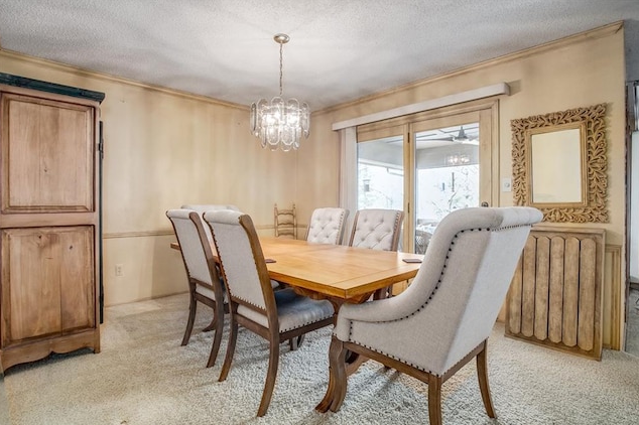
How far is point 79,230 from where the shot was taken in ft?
7.35

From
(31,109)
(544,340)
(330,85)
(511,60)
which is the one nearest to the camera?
(31,109)

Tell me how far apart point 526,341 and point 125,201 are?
3.87 meters

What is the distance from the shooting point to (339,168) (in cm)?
439

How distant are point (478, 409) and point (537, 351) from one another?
3.37 feet

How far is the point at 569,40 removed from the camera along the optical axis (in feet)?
8.60

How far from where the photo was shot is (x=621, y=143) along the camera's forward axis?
2405mm

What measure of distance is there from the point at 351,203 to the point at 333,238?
1.31 meters

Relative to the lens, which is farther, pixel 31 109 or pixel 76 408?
pixel 31 109

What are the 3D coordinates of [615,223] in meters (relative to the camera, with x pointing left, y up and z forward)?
(-2.11, -0.08, 2.43)

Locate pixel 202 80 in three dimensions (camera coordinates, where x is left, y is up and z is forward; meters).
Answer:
(1.22, 1.37, 3.53)

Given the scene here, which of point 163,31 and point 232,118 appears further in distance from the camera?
point 232,118

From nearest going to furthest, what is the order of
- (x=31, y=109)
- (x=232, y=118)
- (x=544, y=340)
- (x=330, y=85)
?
(x=31, y=109) < (x=544, y=340) < (x=330, y=85) < (x=232, y=118)

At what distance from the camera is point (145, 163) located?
144 inches

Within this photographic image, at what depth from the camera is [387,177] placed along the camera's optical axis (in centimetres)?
404

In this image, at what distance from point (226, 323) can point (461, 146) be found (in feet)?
9.08

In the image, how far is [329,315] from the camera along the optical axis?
75.4 inches

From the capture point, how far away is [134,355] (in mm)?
2300

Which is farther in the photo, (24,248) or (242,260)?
(24,248)

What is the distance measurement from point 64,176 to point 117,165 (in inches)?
54.8

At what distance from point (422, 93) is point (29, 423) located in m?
3.84

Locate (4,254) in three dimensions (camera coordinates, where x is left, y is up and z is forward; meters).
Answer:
(1.85, -0.25, 2.00)

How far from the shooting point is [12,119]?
2.01 m
